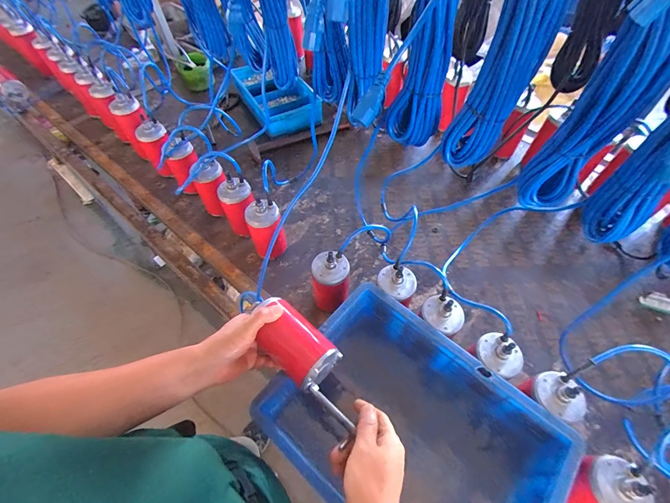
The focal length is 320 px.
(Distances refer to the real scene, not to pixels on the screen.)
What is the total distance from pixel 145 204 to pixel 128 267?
97.7cm

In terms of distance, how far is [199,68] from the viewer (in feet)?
3.67

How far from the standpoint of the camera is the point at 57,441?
25.1 centimetres

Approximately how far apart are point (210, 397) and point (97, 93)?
1.13 m

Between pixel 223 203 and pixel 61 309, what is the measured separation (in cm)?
147.1

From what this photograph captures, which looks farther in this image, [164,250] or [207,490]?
[164,250]

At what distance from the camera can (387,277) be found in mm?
612

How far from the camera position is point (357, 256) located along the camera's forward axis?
31.68 inches

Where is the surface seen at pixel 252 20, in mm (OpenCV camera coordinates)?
(-149, -415, 580)

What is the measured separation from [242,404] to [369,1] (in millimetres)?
1392

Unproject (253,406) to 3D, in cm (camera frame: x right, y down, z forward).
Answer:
(-12.1, 23.1, 48.3)

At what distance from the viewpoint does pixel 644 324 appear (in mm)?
694

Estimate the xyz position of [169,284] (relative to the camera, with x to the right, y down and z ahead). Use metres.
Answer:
(-0.835, 0.166, 1.626)

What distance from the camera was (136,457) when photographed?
0.29 m

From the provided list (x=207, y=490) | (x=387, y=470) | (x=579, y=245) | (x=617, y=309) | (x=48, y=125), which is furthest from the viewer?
(x=48, y=125)

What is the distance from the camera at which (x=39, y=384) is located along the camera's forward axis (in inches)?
14.56

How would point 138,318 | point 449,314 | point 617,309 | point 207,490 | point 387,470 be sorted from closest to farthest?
1. point 207,490
2. point 387,470
3. point 449,314
4. point 617,309
5. point 138,318

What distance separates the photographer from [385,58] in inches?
37.90

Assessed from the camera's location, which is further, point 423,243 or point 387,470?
point 423,243

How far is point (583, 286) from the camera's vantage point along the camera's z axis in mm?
764

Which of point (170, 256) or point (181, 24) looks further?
point (181, 24)

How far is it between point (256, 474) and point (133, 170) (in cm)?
96.2

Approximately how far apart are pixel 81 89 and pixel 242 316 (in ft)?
2.76
